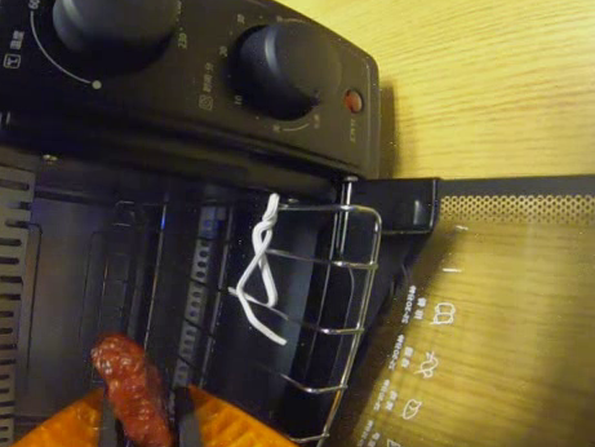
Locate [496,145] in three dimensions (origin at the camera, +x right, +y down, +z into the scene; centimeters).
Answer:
(8.3, -3.3, 15.3)

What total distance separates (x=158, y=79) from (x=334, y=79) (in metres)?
0.058

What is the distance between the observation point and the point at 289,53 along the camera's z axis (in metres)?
0.117

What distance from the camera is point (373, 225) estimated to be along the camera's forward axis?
0.149 metres

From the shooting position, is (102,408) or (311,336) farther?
(311,336)

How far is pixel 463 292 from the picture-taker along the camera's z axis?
155 millimetres

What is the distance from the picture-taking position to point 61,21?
3.14 inches

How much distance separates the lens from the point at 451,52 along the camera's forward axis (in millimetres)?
168

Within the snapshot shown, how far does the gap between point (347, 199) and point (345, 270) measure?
0.030 meters

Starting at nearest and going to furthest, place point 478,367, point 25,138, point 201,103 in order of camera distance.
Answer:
point 25,138, point 201,103, point 478,367

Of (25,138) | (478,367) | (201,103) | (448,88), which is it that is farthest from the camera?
(448,88)

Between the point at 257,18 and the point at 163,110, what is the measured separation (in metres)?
0.052

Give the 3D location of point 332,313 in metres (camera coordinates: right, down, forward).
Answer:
(0.014, 0.036, 0.149)

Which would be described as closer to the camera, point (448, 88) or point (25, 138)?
point (25, 138)

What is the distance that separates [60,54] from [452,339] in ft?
0.557

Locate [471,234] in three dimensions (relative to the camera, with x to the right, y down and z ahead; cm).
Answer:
(6.9, 0.5, 15.5)

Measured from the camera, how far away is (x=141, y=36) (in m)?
0.087

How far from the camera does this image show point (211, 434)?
0.341ft

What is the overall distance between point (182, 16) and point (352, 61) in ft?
0.243

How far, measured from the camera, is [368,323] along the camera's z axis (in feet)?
0.495

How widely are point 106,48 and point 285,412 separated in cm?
15.5

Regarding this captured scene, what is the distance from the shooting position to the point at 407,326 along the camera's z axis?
170 mm

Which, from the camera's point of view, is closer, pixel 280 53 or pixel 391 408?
pixel 280 53
